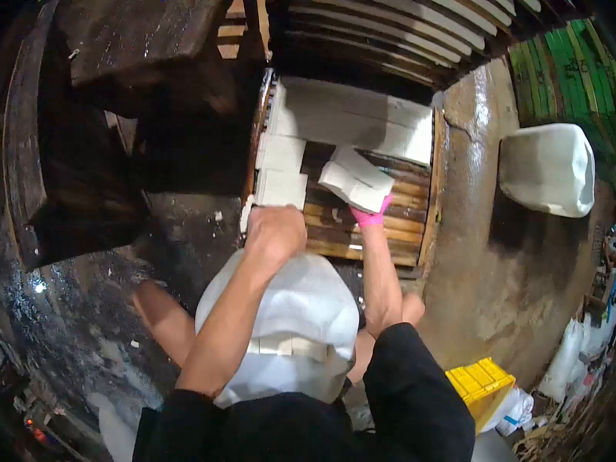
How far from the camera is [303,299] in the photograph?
13.20 inches

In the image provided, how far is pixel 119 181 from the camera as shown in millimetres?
610

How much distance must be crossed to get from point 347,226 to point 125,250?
2.467 feet

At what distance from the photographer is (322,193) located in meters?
0.634

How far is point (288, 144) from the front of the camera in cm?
59.2

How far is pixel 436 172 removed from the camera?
643mm

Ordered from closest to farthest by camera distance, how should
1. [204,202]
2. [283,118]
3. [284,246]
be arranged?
[284,246]
[283,118]
[204,202]

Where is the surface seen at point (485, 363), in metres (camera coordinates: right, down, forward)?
(0.944, 0.697, 0.836)

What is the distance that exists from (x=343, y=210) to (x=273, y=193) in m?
0.195

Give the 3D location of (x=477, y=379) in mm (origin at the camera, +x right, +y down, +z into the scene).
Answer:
(825, 714, 750)

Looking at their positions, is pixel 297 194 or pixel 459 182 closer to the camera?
pixel 297 194

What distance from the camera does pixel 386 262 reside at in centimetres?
46.6

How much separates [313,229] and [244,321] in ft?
1.496

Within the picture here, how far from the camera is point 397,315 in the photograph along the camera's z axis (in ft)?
1.305

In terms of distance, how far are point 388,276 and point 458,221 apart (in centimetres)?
47.7

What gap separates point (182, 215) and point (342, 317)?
0.572 metres

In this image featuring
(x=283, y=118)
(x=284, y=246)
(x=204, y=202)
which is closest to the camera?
(x=284, y=246)

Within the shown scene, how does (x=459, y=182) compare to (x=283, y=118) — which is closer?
(x=283, y=118)

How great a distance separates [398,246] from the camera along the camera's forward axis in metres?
0.669

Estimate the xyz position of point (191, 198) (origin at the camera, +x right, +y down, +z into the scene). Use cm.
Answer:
(-35.9, -10.0, 66.1)

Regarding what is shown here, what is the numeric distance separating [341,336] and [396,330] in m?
0.089

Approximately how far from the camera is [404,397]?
0.236 meters
